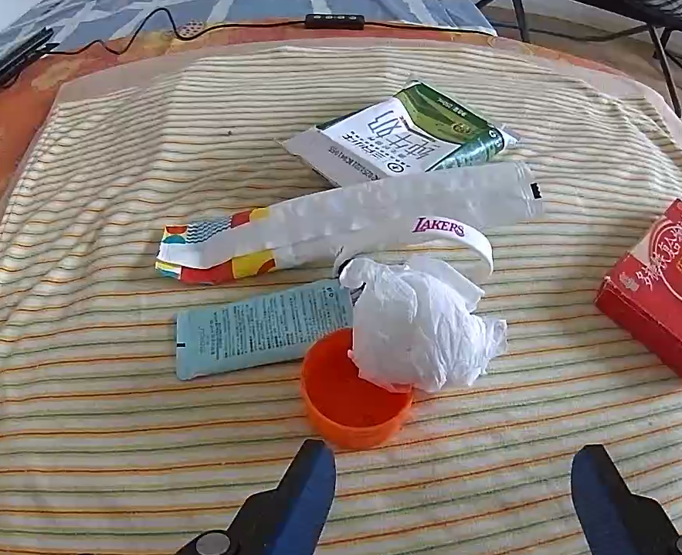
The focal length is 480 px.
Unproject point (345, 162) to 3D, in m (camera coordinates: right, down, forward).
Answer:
(0.001, -0.063, 0.259)

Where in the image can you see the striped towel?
(138, 461)

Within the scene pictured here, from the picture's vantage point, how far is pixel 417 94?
31.5 cm

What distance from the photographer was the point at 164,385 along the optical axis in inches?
8.16

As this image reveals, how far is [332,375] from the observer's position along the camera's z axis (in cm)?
19.1

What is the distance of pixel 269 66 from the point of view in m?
0.38

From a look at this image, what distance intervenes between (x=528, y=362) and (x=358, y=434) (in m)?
0.10

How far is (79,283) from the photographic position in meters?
0.24

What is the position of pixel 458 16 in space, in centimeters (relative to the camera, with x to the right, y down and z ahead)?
(15.2, -39.6, 62.5)

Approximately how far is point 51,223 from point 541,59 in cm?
47.8

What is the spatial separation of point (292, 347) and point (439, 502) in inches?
3.65

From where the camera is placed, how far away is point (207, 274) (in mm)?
244

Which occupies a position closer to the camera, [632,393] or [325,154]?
[632,393]

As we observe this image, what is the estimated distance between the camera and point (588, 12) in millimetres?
1484

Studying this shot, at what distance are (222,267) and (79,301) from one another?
0.09 metres

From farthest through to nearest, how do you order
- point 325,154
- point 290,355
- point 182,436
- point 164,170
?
point 164,170
point 325,154
point 290,355
point 182,436

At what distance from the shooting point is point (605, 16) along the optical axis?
1472 millimetres

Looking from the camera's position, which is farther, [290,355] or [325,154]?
[325,154]
